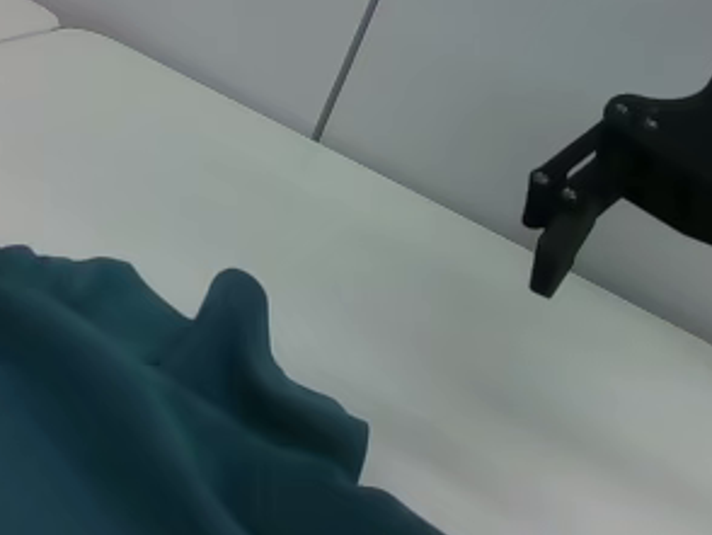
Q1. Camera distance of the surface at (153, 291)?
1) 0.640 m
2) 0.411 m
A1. 1

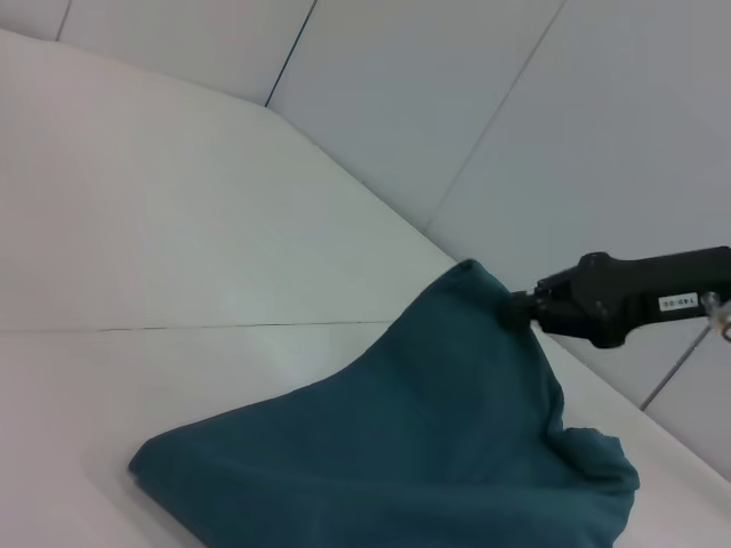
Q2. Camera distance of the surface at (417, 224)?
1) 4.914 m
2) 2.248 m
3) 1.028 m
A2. 3

